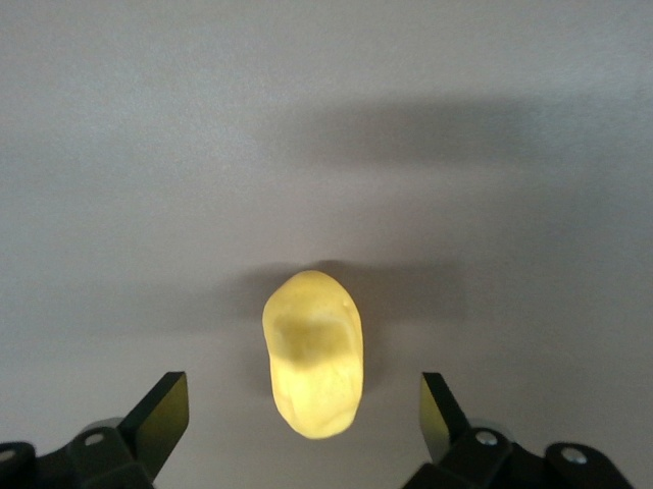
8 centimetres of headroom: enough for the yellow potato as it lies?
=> Yep.
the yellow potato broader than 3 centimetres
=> Yep.
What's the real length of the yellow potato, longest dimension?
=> 8.0 centimetres.
